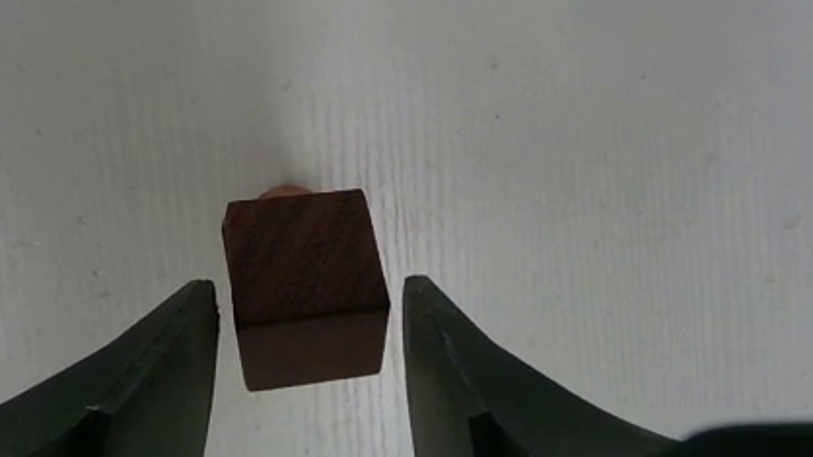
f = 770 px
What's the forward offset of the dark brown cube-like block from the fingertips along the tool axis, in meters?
0.006 m.
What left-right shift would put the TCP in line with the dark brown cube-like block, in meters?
Left 0.001 m.
